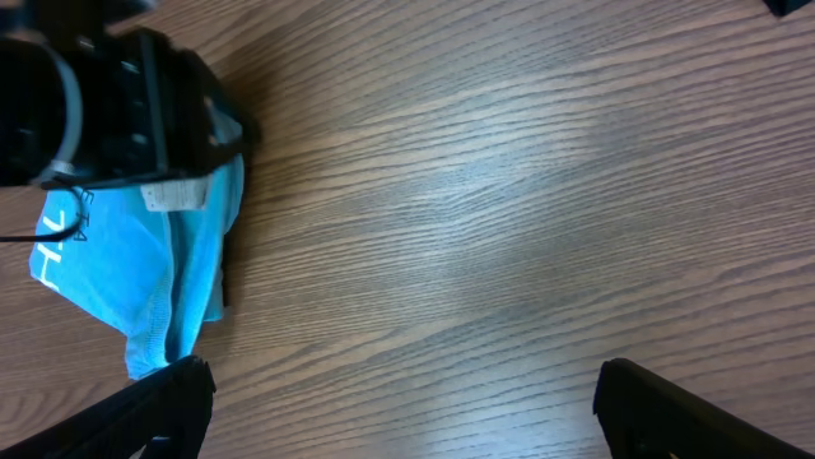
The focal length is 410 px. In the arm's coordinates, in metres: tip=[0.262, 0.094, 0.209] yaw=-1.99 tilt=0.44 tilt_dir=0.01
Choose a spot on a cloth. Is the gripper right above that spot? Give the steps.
Cloth: pixel (134, 268)
Going straight down, the gripper lands at: (462, 265)
Gap right in the picture ≈ -0.246 m
Gap up in the picture ≈ -0.003 m
Picture right, in the arm's axes = (cos(yaw), sin(yaw)) = (cos(-1.99), sin(-1.99)) = (-0.407, -0.913)
Picture up, in the arm's axes = (-sin(yaw), cos(yaw)) = (0.913, -0.407)
Move = gap right * picture right + gap up * picture up = -0.246 * (-0.407, -0.913) + (-0.003) * (0.913, -0.407) = (0.097, 0.226) m
Goal = tip + move = (0.262, 0.094) + (0.097, 0.226) = (0.359, 0.320) m
Length of the move = sqrt(0.097^2 + 0.226^2) = 0.246 m
Lined up (within 0.02 m)? 0.246 >= 0.02, so no
